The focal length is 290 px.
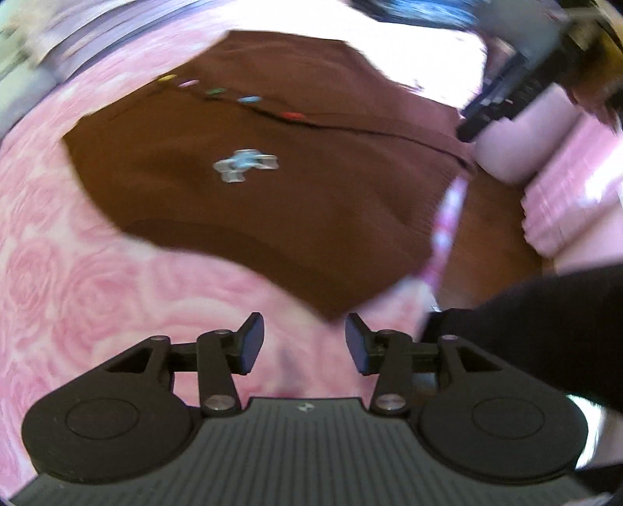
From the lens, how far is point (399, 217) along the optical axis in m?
0.260

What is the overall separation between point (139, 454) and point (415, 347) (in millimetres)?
88

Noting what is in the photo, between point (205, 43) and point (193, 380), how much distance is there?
633 millimetres

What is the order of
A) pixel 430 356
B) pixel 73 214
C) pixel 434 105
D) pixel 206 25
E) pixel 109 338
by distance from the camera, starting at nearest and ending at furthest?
1. pixel 430 356
2. pixel 109 338
3. pixel 73 214
4. pixel 434 105
5. pixel 206 25

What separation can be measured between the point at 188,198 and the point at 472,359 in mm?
257

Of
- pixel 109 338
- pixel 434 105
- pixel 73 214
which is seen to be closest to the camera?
pixel 109 338

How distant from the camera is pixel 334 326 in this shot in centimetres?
21.6

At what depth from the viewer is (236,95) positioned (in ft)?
1.096

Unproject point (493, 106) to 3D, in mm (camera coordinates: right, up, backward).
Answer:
(145, 116, -169)

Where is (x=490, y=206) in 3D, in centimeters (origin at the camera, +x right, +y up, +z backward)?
(70.7, 18.8, -95.3)

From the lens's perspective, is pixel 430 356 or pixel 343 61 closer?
pixel 430 356

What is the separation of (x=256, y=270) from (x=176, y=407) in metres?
0.180

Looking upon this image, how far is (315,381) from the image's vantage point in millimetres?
196

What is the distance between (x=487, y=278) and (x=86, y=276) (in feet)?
3.285

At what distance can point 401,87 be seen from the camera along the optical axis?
36.5 centimetres

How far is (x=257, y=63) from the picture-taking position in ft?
1.253

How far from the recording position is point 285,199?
26.0 cm

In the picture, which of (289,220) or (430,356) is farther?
(289,220)

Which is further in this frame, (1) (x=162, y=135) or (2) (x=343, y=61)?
(2) (x=343, y=61)

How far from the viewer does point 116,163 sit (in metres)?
0.276

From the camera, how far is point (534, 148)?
812 millimetres

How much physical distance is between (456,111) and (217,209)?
364mm

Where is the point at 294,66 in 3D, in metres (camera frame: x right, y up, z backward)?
(-0.022, 0.291, -0.377)
